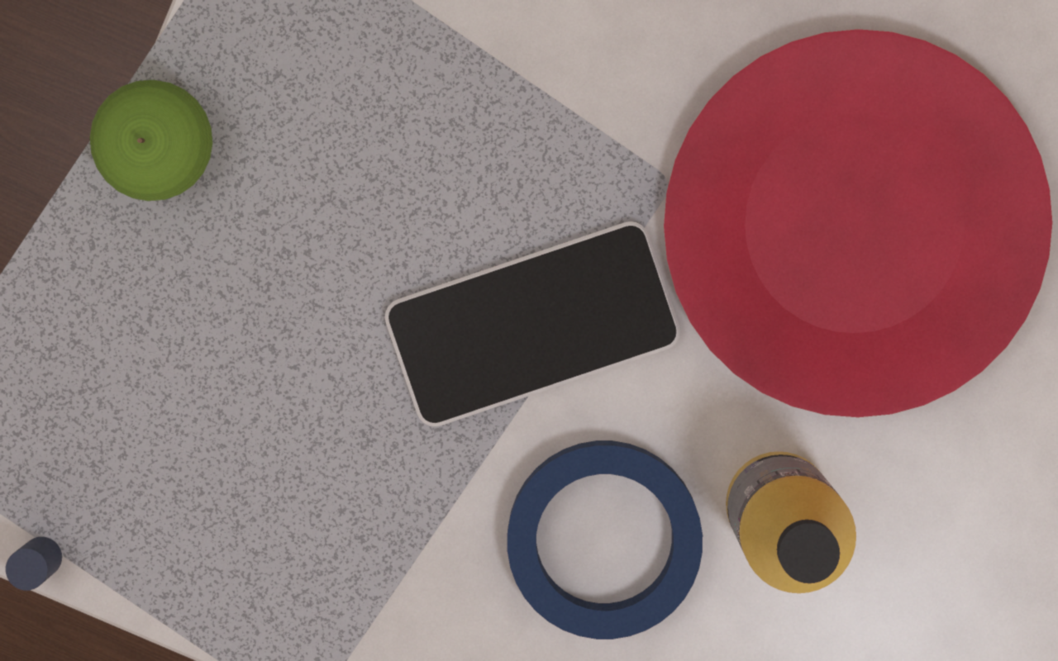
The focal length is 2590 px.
(1) Find the depth of the bottle @ x=790, y=522. Answer in m.
Solution: It's 1.29 m away.
(2) The spot at pixel x=498, y=21 — depth, in m?
Solution: Its depth is about 1.43 m.
(3) What is the depth value of the cylinder @ x=33, y=563, in m?
Solution: 1.41 m.
(4) Tell me the distance from the viewpoint to the phone @ x=532, y=324. Answer in m.
Solution: Somewhere near 1.43 m.
(5) Let me check the distance from the cylinder @ x=33, y=563 to the plate @ x=858, y=223. Answer in m.
Solution: Looks like 0.49 m.
(6) From the camera, how far is the plate @ x=858, y=223, in m?
Solution: Depth: 1.43 m.
(7) How far away does the spot at pixel x=219, y=453 sit from the point where this was shot, in m?
Solution: Approximately 1.45 m.
